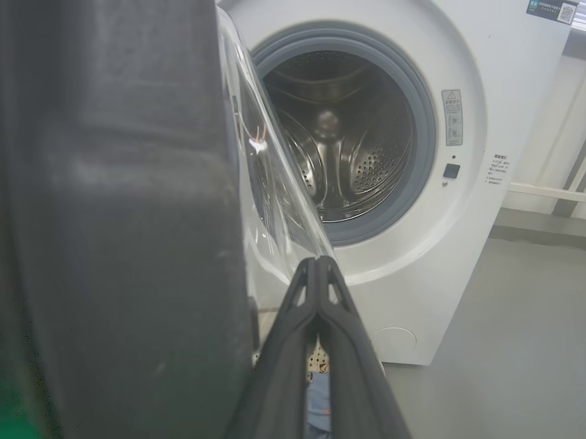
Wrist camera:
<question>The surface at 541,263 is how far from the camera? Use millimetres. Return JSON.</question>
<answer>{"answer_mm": 1076}</answer>
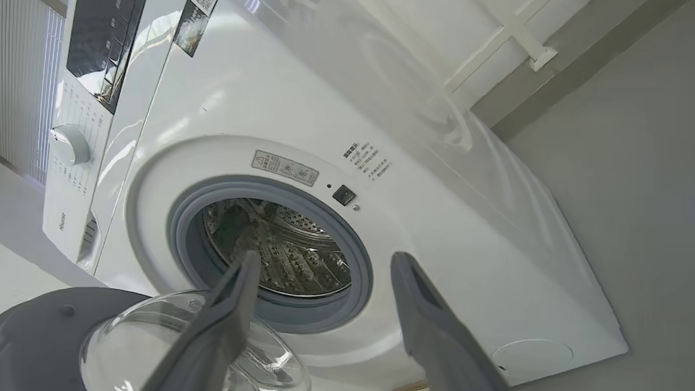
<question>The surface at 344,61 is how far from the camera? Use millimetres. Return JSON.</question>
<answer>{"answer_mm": 378}</answer>
